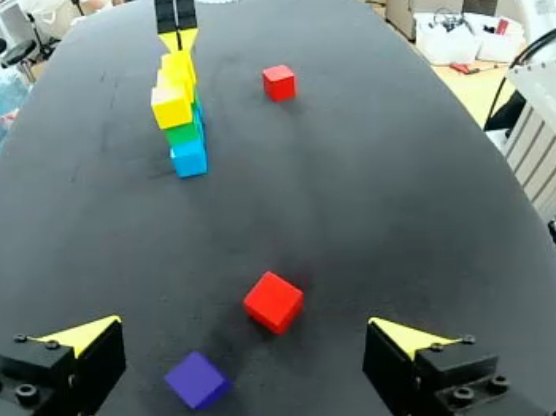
<question>Suppose the picture is shown in a mirror. Does the yellow cube at x=169, y=102 then appear on the right?
(A) no
(B) yes</question>
<answer>B</answer>
<question>Which of the purple cube at x=197, y=383 or the red cube at x=275, y=300 sits with a smaller gap to the image's lower border?
(A) the red cube
(B) the purple cube</question>
<answer>B</answer>
<question>Plotting raw top-origin pixel (x, y) centers on a standard y-up chart, which point sits nearer the chart's bottom, the red cube at x=275, y=300 or the purple cube at x=197, y=383?
(A) the red cube
(B) the purple cube</question>
<answer>A</answer>
<question>If this photo were rotated 360 degrees, which side would the yellow cube at x=169, y=102 be on, right or left?
(A) left
(B) right</question>
<answer>A</answer>
<question>If both were identical tools, which would look larger to this wrist camera, the blue cube at x=186, y=154 or the purple cube at x=197, y=383?
(A) the purple cube
(B) the blue cube</question>
<answer>A</answer>
<question>Is a rightward sweep from the image centre the one that risks meeting the blue cube at x=186, y=154?
(A) no
(B) yes</question>
<answer>A</answer>
